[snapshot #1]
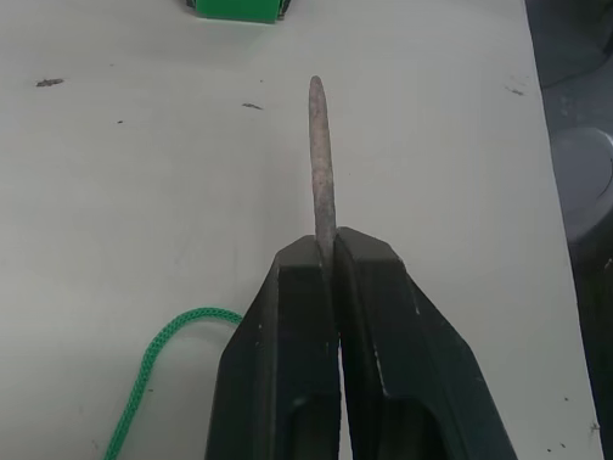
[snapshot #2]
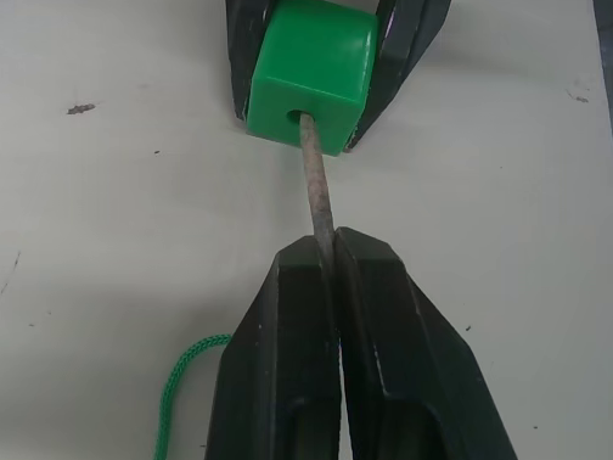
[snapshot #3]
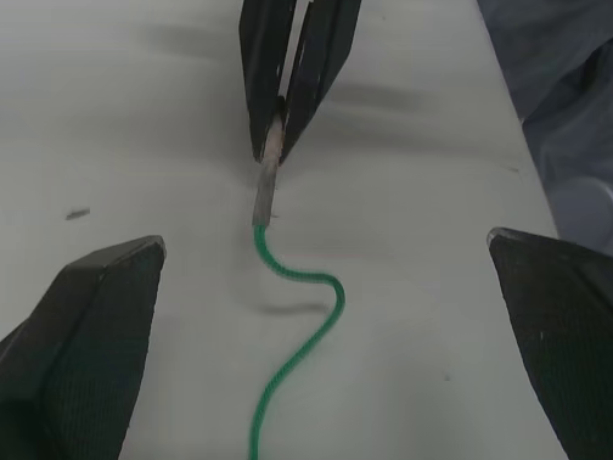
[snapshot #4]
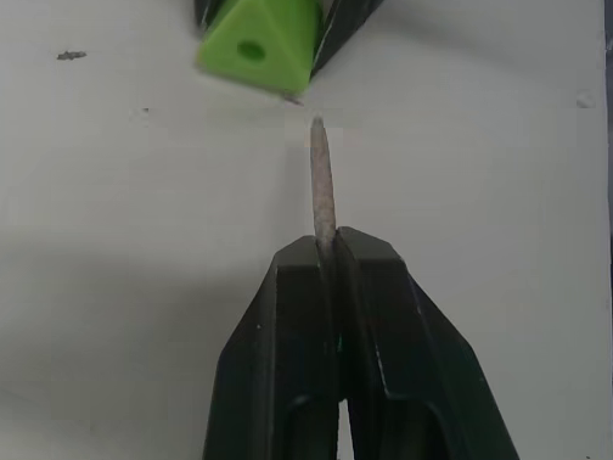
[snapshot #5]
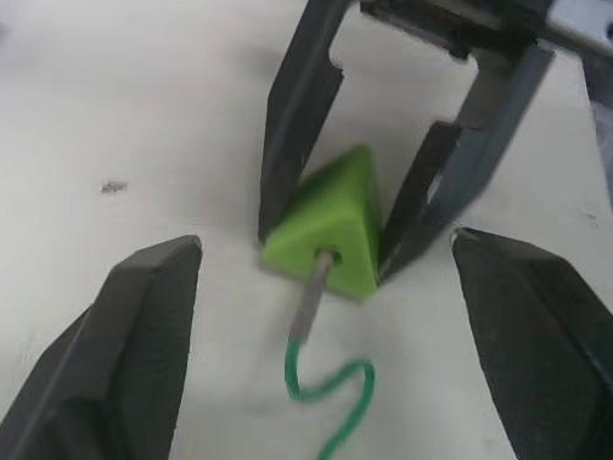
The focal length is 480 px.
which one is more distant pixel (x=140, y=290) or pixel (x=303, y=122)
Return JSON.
{"estimate": "pixel (x=303, y=122)"}
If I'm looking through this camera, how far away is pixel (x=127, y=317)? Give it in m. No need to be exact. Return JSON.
{"estimate_m": 0.06}
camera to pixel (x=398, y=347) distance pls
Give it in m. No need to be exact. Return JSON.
{"estimate_m": 0.13}
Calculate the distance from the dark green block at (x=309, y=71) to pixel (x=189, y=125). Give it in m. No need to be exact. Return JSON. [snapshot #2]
{"estimate_m": 0.04}
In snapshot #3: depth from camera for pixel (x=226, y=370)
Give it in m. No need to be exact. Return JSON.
{"estimate_m": 0.13}
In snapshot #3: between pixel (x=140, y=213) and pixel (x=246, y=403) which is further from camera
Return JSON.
{"estimate": "pixel (x=140, y=213)"}
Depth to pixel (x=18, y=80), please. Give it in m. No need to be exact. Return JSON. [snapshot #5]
{"estimate_m": 0.15}
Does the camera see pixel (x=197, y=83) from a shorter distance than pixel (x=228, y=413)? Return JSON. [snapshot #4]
{"estimate": false}
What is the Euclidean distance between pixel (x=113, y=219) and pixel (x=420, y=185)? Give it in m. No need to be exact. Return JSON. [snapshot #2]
{"estimate_m": 0.09}
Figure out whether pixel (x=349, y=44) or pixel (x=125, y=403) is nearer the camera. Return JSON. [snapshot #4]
{"estimate": "pixel (x=125, y=403)"}
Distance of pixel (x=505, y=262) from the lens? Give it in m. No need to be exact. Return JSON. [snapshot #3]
{"estimate_m": 0.09}
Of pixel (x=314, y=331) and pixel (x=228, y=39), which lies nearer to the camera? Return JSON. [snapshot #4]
{"estimate": "pixel (x=314, y=331)"}
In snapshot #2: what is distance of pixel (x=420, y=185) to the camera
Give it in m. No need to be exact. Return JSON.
{"estimate_m": 0.14}
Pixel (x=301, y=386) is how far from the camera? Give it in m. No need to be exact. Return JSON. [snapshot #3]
{"estimate_m": 0.13}
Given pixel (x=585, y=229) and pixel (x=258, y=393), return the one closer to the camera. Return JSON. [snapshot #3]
{"estimate": "pixel (x=258, y=393)"}
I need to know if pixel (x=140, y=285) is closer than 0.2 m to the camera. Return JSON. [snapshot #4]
{"estimate": true}
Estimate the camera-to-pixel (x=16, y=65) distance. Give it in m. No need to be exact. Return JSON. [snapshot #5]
{"estimate_m": 0.15}
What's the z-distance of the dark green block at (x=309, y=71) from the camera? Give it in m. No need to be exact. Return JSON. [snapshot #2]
{"estimate_m": 0.11}
